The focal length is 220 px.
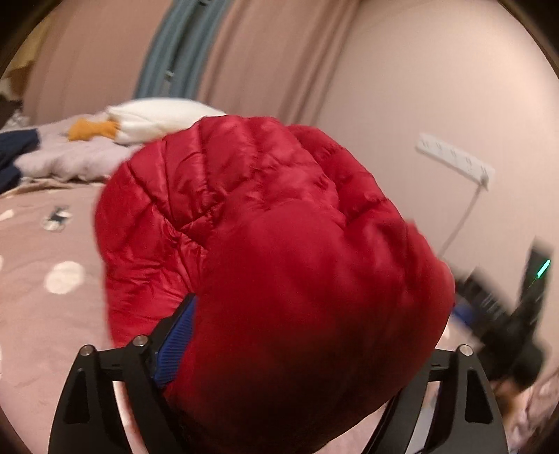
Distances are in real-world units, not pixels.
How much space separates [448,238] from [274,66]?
1446 mm

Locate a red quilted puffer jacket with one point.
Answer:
(279, 272)

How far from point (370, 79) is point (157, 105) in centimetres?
124.5

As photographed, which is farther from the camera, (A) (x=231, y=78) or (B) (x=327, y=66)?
(B) (x=327, y=66)

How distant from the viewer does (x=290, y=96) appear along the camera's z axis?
1.310m

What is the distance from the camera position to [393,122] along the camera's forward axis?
0.935 meters

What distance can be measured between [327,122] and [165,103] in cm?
115.7

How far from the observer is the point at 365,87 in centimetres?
105.6

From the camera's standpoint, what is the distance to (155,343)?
71 millimetres

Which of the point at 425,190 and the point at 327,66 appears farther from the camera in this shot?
the point at 327,66

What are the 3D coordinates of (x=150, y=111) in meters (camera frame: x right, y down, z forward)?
(-0.451, -0.452, 0.561)

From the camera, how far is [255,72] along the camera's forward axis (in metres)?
1.095

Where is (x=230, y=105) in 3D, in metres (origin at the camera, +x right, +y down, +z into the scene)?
(-0.315, -0.872, 1.180)

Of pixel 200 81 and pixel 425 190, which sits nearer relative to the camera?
pixel 425 190

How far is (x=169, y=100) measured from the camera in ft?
2.070

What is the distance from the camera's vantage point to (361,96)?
1.105 meters

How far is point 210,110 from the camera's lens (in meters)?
0.740

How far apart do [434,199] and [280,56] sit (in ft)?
4.271
